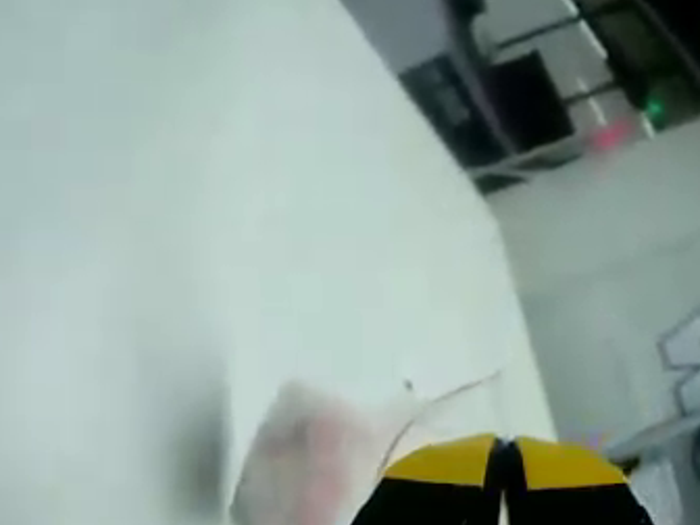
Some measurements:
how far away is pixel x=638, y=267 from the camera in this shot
Approx. 2.17 m.
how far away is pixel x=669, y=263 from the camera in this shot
Approx. 2.07 m.
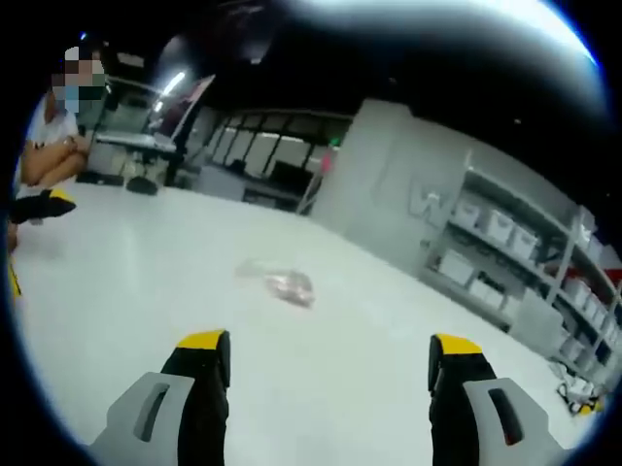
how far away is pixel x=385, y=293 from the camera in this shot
Approx. 0.53 m.
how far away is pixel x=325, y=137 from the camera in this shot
Approx. 3.41 m.
